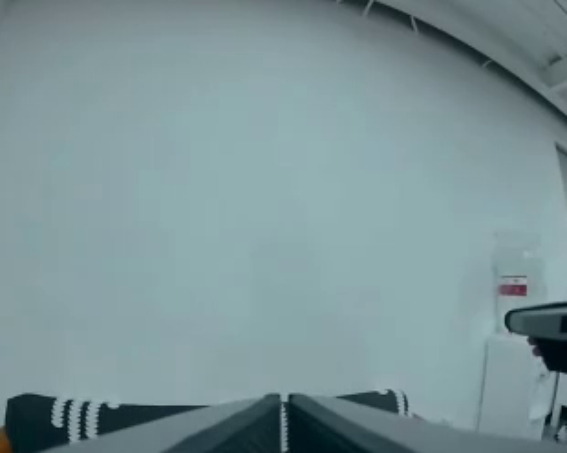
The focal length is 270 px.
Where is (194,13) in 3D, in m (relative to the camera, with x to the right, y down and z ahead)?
(-0.411, -1.023, 1.129)

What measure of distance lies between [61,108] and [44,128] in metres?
0.104

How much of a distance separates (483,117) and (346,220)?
1258 mm

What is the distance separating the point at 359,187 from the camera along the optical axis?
1.127 m

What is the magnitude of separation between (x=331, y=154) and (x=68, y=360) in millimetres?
1261

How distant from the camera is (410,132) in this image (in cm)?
126.7

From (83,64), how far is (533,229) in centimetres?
257.7

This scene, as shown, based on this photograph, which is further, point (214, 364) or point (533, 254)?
point (533, 254)

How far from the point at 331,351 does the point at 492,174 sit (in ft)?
4.481

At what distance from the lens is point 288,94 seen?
113.9cm

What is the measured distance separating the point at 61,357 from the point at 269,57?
1.454m

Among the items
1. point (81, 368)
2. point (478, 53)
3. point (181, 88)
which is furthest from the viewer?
point (478, 53)

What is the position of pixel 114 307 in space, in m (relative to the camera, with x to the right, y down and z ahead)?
(-0.571, 0.264, 0.815)

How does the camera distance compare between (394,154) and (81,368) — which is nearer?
(81,368)

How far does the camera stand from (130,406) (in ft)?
2.398

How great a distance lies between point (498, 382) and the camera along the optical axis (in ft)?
3.374

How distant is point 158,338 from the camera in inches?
32.62

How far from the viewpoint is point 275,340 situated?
921 mm

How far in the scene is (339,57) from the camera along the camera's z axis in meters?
1.259

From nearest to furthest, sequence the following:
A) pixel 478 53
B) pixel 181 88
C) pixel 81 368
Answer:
pixel 81 368, pixel 181 88, pixel 478 53

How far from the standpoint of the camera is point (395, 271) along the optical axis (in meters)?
1.093

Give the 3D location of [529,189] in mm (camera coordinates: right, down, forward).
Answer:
(1618, -289, 1483)
